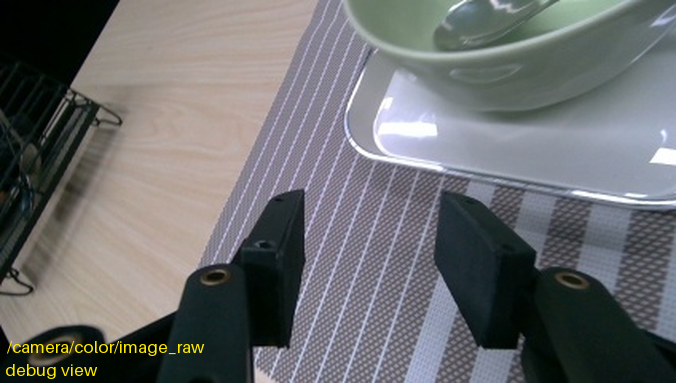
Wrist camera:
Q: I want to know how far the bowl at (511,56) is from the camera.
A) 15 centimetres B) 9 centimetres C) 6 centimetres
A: B)
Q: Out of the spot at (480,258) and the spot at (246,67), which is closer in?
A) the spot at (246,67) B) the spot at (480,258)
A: B)
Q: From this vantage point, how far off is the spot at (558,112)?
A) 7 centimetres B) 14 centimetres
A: B)
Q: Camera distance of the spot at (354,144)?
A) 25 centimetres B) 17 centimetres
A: B)
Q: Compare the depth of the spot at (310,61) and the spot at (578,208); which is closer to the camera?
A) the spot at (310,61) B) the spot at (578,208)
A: B)
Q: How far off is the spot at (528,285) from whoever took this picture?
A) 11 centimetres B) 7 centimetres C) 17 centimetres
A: B)
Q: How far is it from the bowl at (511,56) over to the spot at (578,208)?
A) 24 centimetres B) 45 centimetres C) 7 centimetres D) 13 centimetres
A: C)
